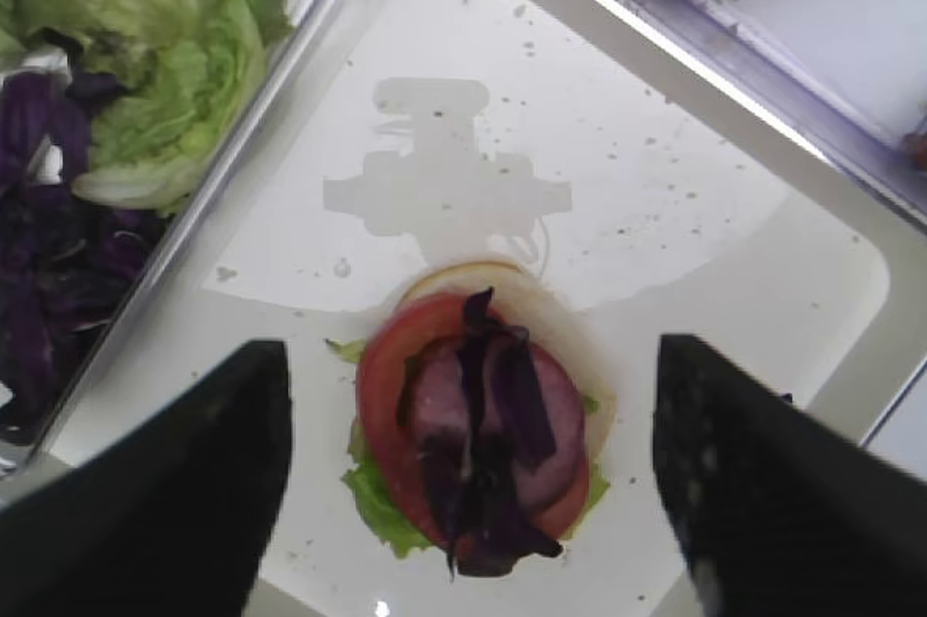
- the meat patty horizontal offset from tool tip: left 9 millimeters
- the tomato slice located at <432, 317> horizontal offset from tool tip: left 11 millimeters
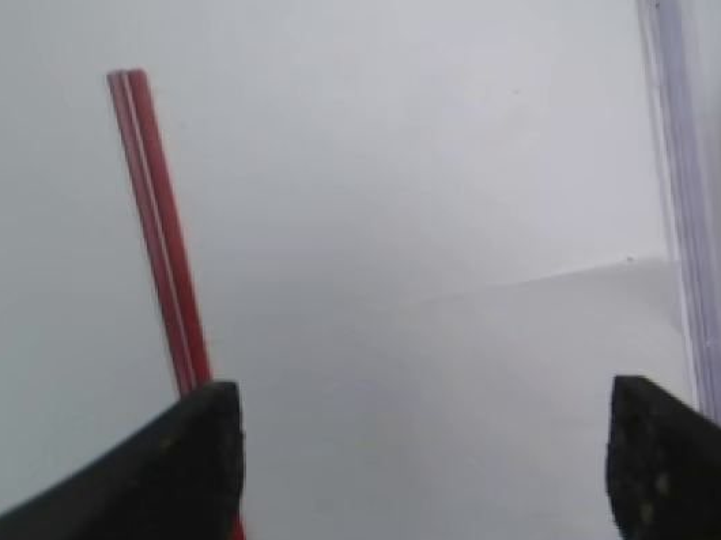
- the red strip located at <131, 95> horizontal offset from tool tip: left 86 millimeters
